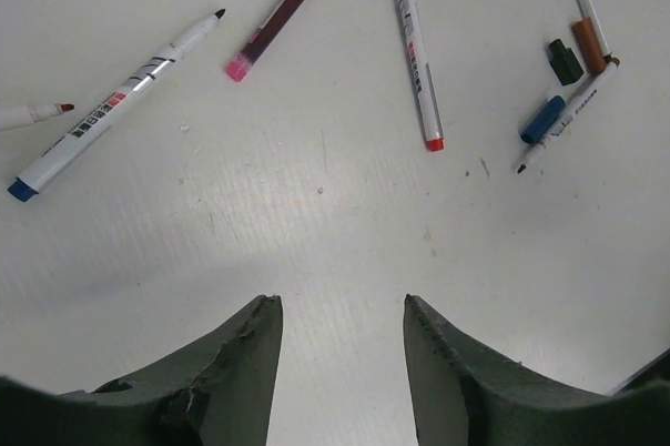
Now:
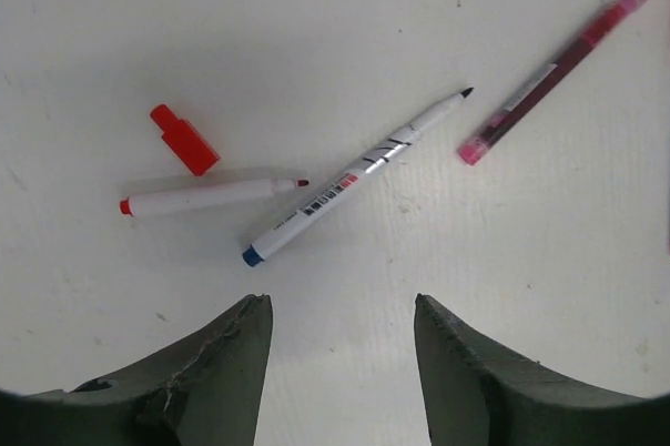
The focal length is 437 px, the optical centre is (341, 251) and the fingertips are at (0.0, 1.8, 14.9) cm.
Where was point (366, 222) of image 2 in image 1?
[146, 143]
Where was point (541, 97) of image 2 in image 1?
[288, 17]
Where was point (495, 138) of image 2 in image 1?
[255, 54]
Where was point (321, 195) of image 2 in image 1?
[89, 116]
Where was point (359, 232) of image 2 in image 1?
[140, 154]
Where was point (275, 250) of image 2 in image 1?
[48, 179]
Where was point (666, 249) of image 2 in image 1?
[421, 145]
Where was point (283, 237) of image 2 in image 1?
[54, 165]
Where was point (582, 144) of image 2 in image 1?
[334, 60]
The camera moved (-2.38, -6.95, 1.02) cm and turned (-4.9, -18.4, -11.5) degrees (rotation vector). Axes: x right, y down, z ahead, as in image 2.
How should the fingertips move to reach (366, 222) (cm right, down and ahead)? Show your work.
Match in image 1: (146, 143)
Lens distortion: small
Without the rotation = (146, 143) rotated by (4.9, 18.4, 11.5) degrees = (321, 91)
Disparity in y = 91 - 222 = -131 px
Pixels from centre = 91 - 251 = -160 px
Depth = (focal length × move down - pixels from centre × move ahead) / disparity = (437 × (-6.95) - (-160) × 1.02) / (-131) = (-3037.15 - (-163.2)) / (-131) = -2873.95 / (-131) = 21.9 cm
Right of the camera = (x - centre x) × depth / focal length = (366 - 341) × 21.9 / 437 = 1.3 cm
Down from the camera = (y - centre y) × depth / focal length = (222 - 251) × 21.9 / 437 = -1.5 cm
Offset = (right, down, depth) - fingertips = (1.3, -1.5, 21.9) - (0.0, 1.8, 14.9) = (1.3, -3.3, 7.0) cm
Between the fingers? no
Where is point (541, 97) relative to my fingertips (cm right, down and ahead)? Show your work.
Match in image 1: (288, 17)
Lens distortion: small
Without the rotation = (288, 17) rotated by (4.9, 18.4, 11.5) degrees = (486, -34)
Disparity in y = -34 - 97 = -131 px
Pixels from centre = -34 - 251 = -285 px
Depth = (focal length × move down - pixels from centre × move ahead) / disparity = (437 × (-6.95) - (-285) × 1.02) / (-131) = (-3037.15 - (-290.7)) / (-131) = -2746.45 / (-131) = 21.0 cm
Right of the camera ≈ 9.8 cm
Down from the camera ≈ -7.5 cm
Offset = (right, down, depth) - fingertips = (9.8, -7.5, 21.0) - (0.0, 1.8, 14.9) = (9.8, -9.3, 6.1) cm
Between the fingers? no
